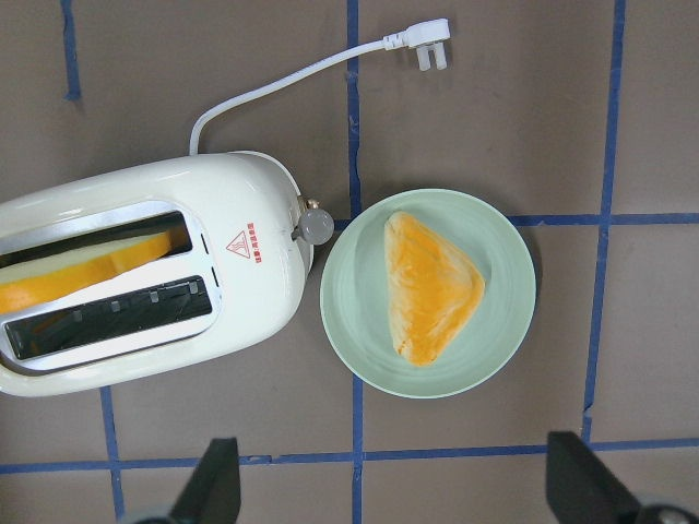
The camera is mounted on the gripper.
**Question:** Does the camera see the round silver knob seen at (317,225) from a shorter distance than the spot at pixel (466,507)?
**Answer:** yep

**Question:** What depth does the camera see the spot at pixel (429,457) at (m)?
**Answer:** About 0.518 m.

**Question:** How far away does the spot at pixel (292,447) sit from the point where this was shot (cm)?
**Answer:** Somewhere near 50.7 cm.

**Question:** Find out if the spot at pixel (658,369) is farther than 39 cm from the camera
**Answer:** yep

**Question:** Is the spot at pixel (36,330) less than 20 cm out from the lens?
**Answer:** nope

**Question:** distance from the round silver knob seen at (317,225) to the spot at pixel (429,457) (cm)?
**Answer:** Around 31.1 cm.

